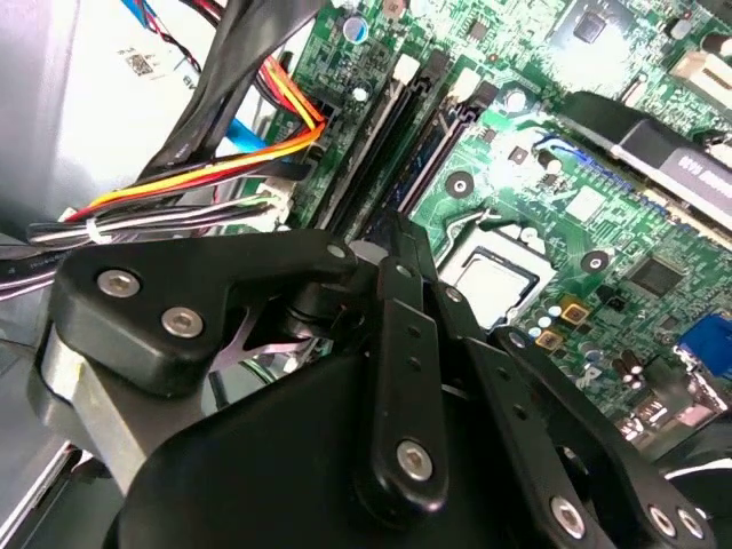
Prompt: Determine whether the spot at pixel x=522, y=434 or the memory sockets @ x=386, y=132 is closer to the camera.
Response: The spot at pixel x=522, y=434

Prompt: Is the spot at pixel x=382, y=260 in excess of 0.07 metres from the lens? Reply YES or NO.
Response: YES

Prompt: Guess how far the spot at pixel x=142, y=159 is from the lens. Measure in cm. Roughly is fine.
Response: 21 centimetres

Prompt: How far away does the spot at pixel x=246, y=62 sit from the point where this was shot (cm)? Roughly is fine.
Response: 11 centimetres

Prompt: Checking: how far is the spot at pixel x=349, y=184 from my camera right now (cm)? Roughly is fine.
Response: 18 centimetres

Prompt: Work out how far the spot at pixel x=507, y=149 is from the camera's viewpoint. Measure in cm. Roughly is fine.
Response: 18 centimetres

